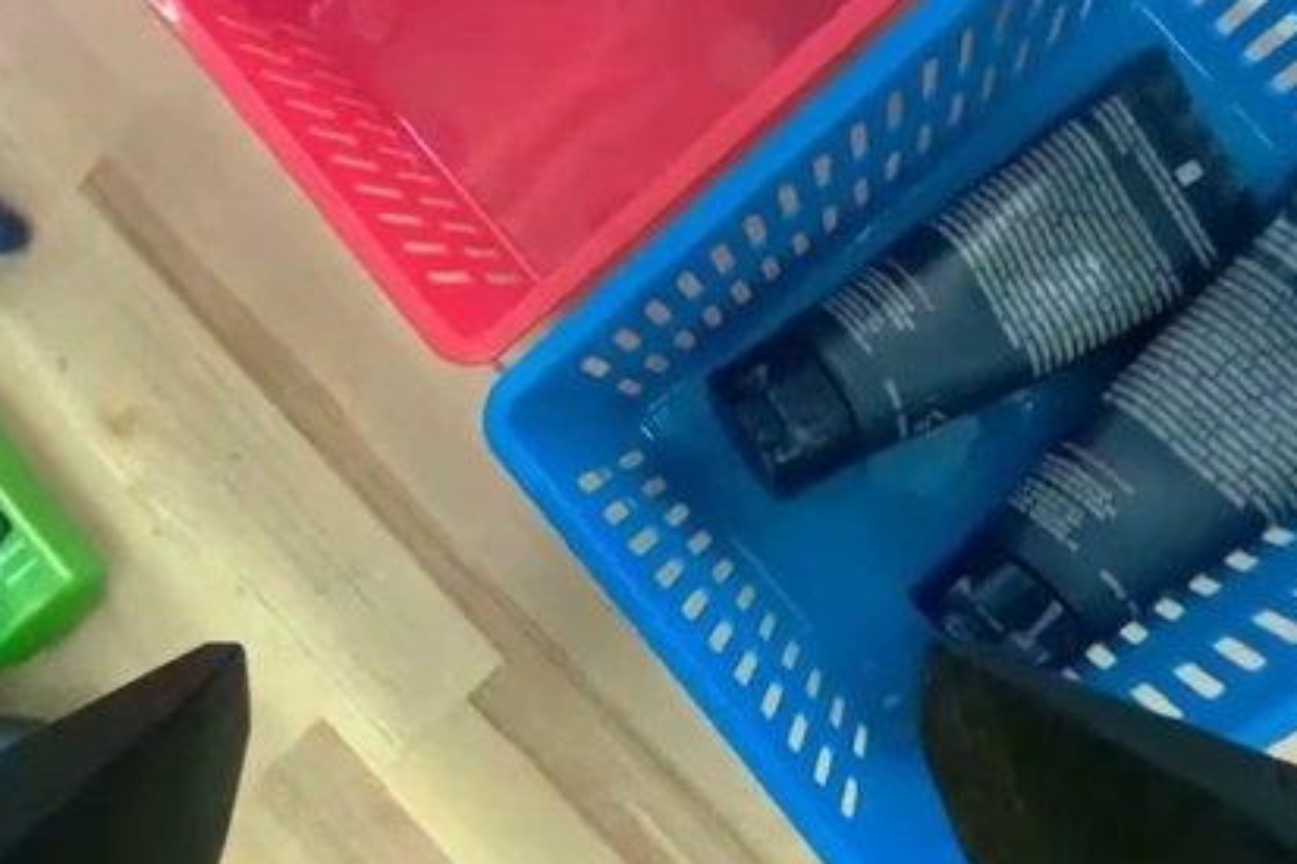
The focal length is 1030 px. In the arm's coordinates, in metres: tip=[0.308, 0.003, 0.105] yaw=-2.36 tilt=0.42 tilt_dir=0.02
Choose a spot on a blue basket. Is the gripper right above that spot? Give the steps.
Blue basket: pixel (770, 592)
Going straight down, the gripper lands at: (697, 600)
Gap right in the picture ≈ 0.010 m
Gap up in the picture ≈ -0.003 m
Picture right, in the arm's axes = (cos(yaw), sin(yaw)) = (cos(-2.36), sin(-2.36)) = (-0.710, -0.704)
Picture up, in the arm's axes = (-sin(yaw), cos(yaw)) = (0.704, -0.710)
Move = gap right × picture right + gap up × picture up = 0.010 × (-0.710, -0.704) + (-0.003) × (0.704, -0.710) = (-0.009, -0.005) m
Goal = tip + move = (0.308, 0.003) + (-0.009, -0.005) = (0.299, -0.002) m
Distance to move = √((-0.009)² + (-0.005)²) = 0.010 m
Lined up (within 0.02 m)? 0.010 < 0.02, so yes
